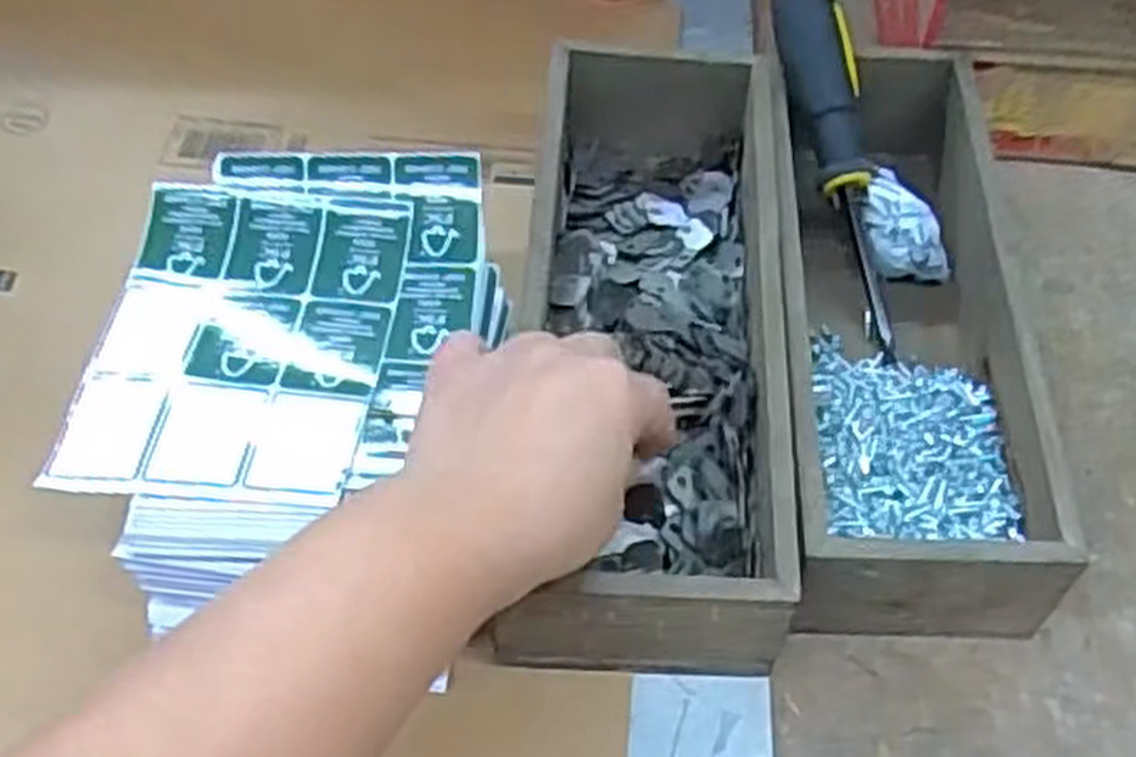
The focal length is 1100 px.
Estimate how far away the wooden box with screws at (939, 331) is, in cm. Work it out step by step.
Edges: (921, 54), (939, 636)
True size ≈ 25.1 cm
Size in the image = sqrt((939 - 921)^2 + (636 - 54)^2) = 582 px
Depth = focal length * true size / size in the image = 1100 * 25.1 / 582 = 47.4 cm
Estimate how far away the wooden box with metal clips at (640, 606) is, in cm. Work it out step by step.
Edges: (672, 55), (632, 671)
True size ≈ 25.4 cm
Size in the image = sqrt((672 - 632)^2 + (671 - 55)^2) = 617 px
Depth = focal length * true size / size in the image = 1100 * 25.4 / 617 = 45.3 cm
